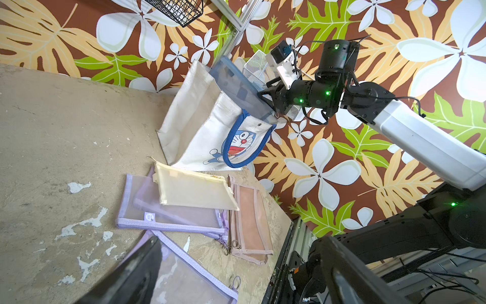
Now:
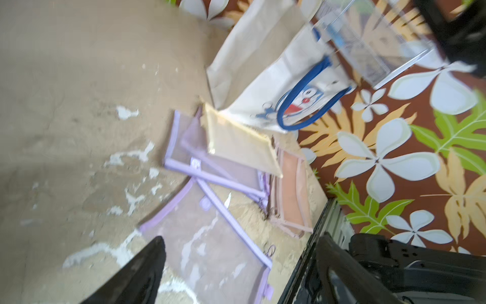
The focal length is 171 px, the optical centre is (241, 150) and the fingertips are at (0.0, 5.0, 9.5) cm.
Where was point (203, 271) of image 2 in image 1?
out of view
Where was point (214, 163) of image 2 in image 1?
[169, 212]
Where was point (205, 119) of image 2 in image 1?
[157, 175]
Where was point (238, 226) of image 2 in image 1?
[199, 266]
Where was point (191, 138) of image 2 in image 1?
[145, 195]
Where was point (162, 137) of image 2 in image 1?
[115, 200]
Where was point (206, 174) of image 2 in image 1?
[162, 224]
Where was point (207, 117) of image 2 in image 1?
[158, 173]
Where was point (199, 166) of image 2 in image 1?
[153, 218]
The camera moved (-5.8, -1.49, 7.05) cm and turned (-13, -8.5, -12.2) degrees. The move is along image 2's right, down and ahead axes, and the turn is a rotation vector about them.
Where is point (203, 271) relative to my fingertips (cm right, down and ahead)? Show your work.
Match in image 1: out of view, so can't triangulate
Estimated depth ≈ 24.1 cm
Right of the camera ≈ -5.4 cm
Down from the camera ≈ 16.1 cm
From the fingertips = (right, down, depth) − fingertips = (-5.4, 16.1, 24.1) − (0.0, 5.0, 9.5) = (-5.4, 11.1, 14.6) cm
Is that point where the fingertips would close? no
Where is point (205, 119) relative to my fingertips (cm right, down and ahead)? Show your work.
Match in image 1: (157, 175)
Lens distortion: small
With the camera's turn undone = (157, 175) rotated by (13, 8.5, 12.2) degrees = (187, 121)
Disparity in x = 187 − 205 = -18 px
Pixels from centre = 187 − 241 = -54 px
Depth = (focal length × move right − pixels from centre × move ahead) / disparity = (171 × (-5.8) − (-54) × 7.05) / (-18) = (-991.8 − (-380.7)) / (-18) = -611.1 / (-18) = 34.0 cm
Right of the camera ≈ -7.2 cm
Down from the camera ≈ -5.7 cm
From the fingertips = (right, down, depth) − fingertips = (-7.2, -5.7, 34.0) − (0.0, 5.0, 9.5) = (-7.2, -10.7, 24.5) cm
Is that point where the fingertips would close? no
